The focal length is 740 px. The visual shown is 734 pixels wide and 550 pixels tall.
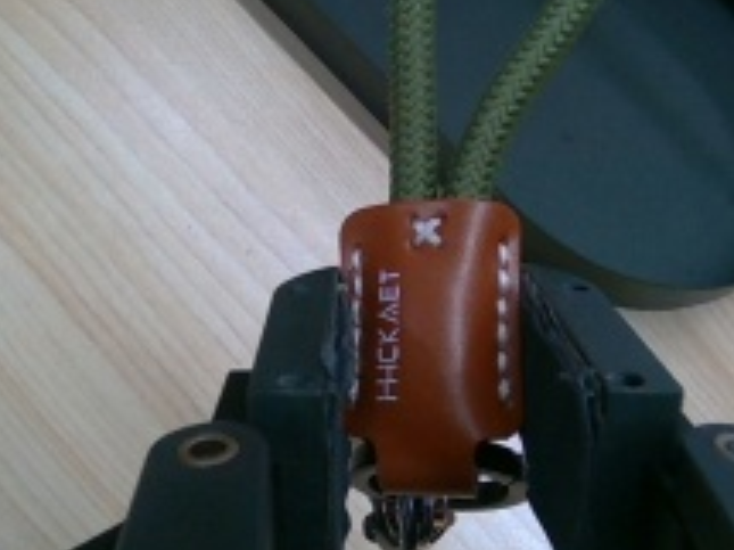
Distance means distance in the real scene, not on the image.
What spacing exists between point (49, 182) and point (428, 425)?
210 mm

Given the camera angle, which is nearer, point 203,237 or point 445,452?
point 445,452

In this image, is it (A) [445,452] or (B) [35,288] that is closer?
(A) [445,452]

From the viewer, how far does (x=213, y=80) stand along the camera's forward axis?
275 millimetres

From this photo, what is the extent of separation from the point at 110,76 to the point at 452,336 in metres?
0.222

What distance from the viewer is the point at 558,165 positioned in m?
0.274

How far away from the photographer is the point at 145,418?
0.773 ft

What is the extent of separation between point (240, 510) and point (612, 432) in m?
0.038

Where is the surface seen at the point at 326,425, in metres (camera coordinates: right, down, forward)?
(-0.004, 0.016, 0.076)

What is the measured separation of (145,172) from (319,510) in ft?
0.679

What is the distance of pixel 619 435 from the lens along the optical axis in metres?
0.075

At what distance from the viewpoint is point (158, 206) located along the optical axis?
258mm

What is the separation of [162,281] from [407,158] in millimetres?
163

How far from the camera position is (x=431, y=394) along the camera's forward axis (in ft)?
0.298

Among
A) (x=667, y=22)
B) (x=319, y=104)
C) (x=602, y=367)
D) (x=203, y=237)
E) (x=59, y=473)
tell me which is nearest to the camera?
(x=602, y=367)

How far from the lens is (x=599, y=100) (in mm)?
285

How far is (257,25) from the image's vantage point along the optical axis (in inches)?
11.18

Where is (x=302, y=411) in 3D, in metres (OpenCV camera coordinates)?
(-0.007, 0.014, 0.076)

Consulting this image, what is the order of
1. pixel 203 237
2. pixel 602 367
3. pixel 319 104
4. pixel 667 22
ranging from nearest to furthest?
pixel 602 367 → pixel 203 237 → pixel 319 104 → pixel 667 22

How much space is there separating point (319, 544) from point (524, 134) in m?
0.224

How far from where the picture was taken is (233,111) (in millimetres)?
272

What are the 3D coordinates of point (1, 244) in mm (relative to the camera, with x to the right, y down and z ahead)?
(-123, -10, 249)
